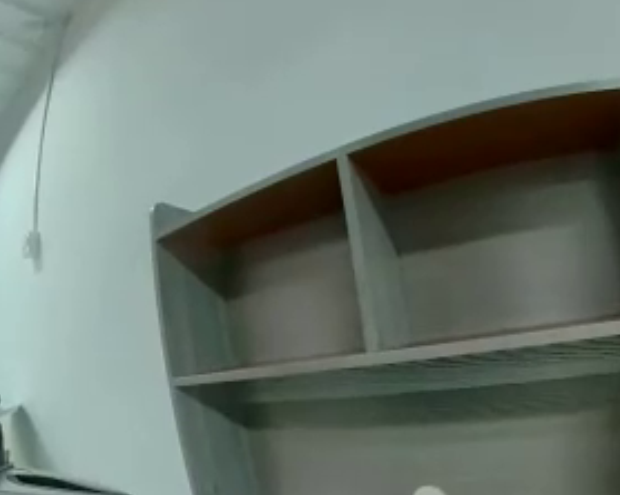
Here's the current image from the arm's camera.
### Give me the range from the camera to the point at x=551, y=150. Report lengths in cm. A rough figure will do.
around 36 cm

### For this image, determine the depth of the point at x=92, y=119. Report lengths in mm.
around 1042 mm

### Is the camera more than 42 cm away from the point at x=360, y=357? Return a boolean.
false

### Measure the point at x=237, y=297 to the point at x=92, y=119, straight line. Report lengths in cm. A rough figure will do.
around 89 cm

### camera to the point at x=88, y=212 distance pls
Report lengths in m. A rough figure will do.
around 0.95 m

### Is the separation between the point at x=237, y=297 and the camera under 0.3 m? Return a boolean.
false

